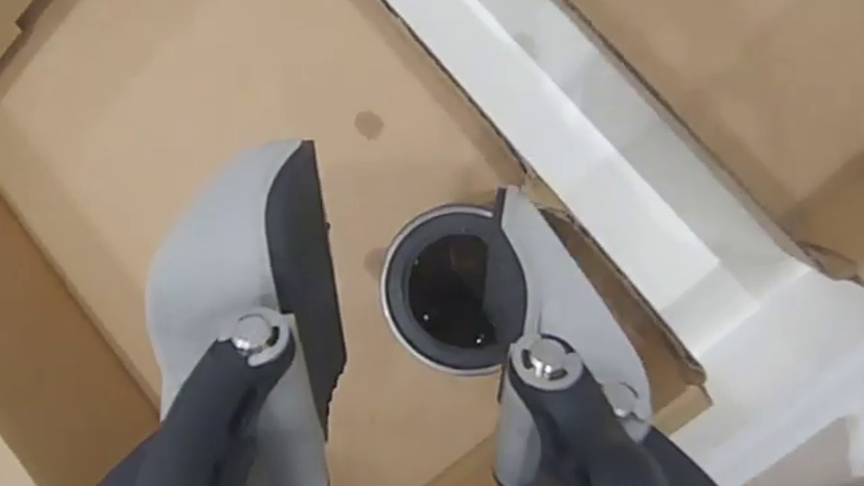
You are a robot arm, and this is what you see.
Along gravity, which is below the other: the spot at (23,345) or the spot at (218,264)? spot at (23,345)
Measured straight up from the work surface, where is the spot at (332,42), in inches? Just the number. 0.0
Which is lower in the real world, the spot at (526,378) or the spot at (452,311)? spot at (452,311)
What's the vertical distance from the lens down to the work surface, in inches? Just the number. 10.1
